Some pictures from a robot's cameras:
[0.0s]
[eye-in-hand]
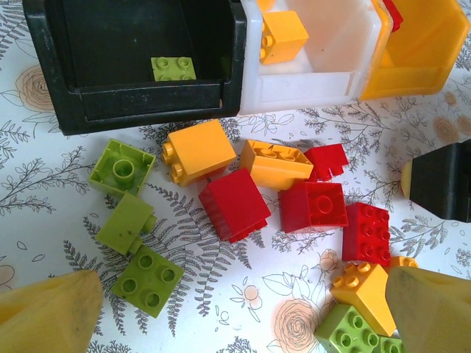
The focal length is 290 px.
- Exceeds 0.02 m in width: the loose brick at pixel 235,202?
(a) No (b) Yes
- (b) Yes
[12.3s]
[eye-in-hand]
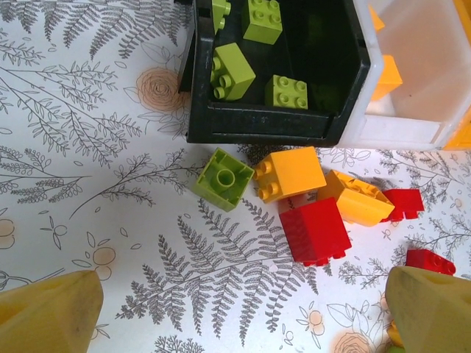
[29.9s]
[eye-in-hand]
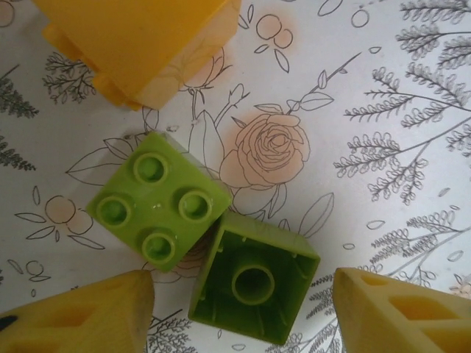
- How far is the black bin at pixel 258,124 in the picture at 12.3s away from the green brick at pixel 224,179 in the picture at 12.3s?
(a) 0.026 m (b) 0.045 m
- (b) 0.045 m
